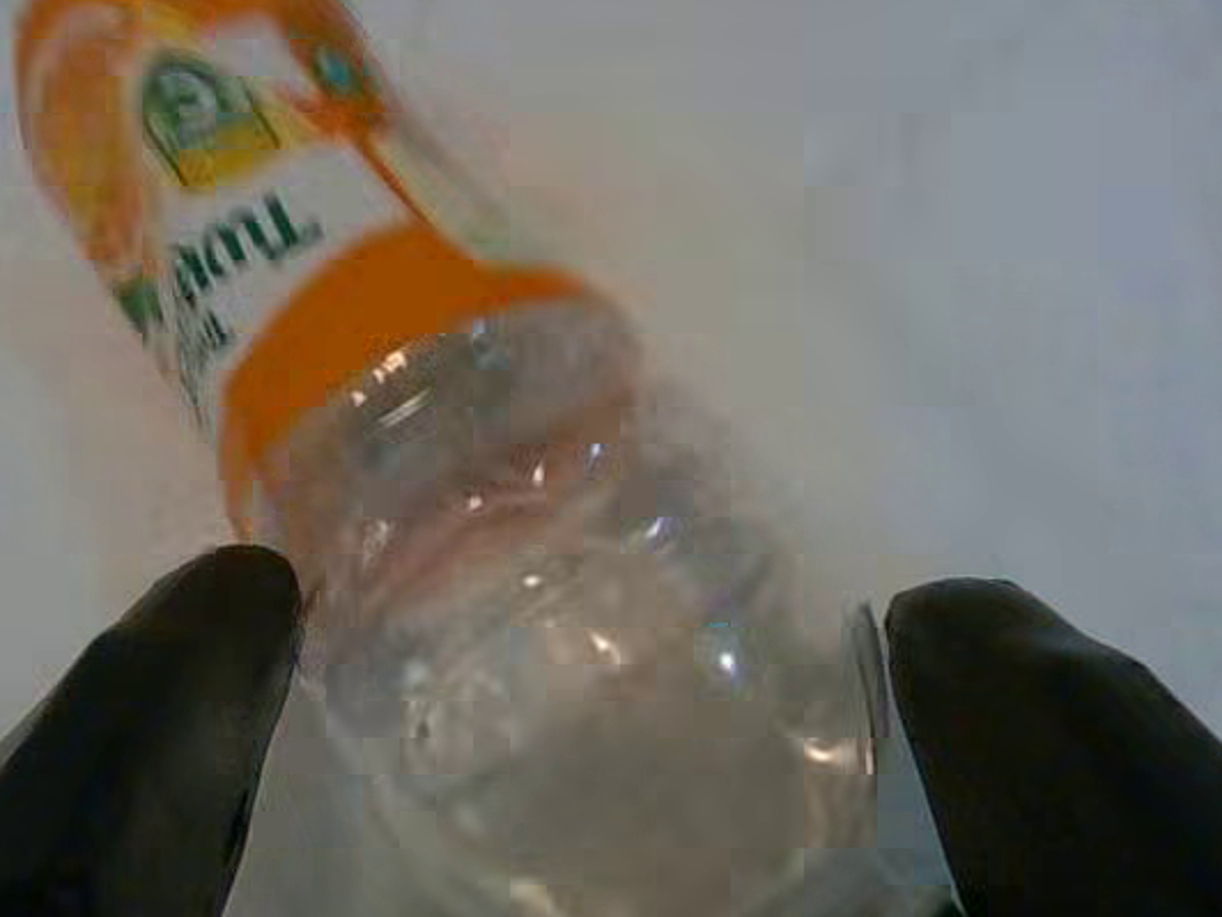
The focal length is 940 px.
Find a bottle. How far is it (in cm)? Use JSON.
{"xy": [589, 688], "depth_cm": 9.9}
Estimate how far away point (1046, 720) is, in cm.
7.2
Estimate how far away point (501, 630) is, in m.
0.101
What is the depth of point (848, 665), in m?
0.106
